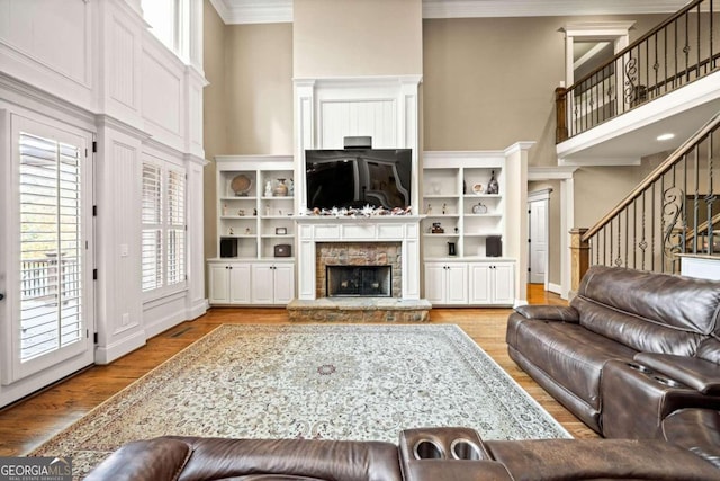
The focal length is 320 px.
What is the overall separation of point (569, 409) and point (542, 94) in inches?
228

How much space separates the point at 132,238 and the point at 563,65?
747 cm

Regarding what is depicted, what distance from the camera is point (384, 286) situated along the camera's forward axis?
533 centimetres

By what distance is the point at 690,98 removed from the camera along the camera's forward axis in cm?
373

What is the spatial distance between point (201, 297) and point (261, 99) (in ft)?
12.1

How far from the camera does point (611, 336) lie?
95.6 inches

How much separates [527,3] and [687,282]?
6.04 metres

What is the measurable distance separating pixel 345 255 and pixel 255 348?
2110mm

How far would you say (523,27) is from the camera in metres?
5.98

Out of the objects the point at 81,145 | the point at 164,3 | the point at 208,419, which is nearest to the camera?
the point at 208,419

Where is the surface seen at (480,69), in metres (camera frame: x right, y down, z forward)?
(2.26, -3.19, 6.02)

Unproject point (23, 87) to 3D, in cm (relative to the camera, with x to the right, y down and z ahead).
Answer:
(-252, -114, 241)

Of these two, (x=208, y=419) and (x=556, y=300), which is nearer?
(x=208, y=419)

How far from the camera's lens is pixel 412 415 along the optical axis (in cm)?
221

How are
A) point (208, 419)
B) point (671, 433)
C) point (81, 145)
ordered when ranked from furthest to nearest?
point (81, 145)
point (208, 419)
point (671, 433)

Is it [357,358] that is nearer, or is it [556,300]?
[357,358]

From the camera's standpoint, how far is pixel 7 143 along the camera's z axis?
232cm

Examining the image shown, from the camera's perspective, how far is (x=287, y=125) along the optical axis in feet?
19.6

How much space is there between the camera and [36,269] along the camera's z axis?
2537mm

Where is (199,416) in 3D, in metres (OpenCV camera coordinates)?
(-1.10, 1.21, 2.22)

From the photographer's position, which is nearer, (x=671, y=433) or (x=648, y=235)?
(x=671, y=433)

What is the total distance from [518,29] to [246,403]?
7.30 m

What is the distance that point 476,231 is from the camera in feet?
19.4
